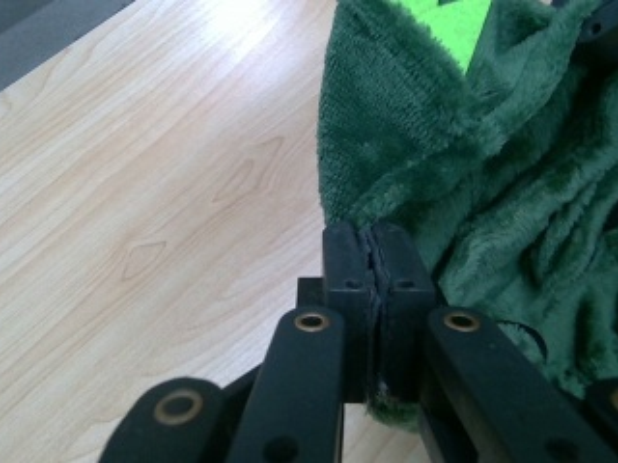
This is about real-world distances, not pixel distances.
[request] Estimate the distance that separates pixel <302, 31> and pixel <12, 182>. Tell me briefly.
[reply] Around 22.5 cm, point to point.
[request] Please tell me the depth of pixel <288, 213> as seen from the camera. Tell me briefly.
[reply] 25.1 cm from the camera.
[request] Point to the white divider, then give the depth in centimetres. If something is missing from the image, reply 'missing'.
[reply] missing
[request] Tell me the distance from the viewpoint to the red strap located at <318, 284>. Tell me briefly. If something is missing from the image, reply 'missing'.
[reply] missing
[request] Where along the depth axis is the plush garment located at <510, 193>, counting from the camera? Tell me briefly. If something is missing from the image, reply 'missing'.
[reply] Somewhere near 15.0 cm.
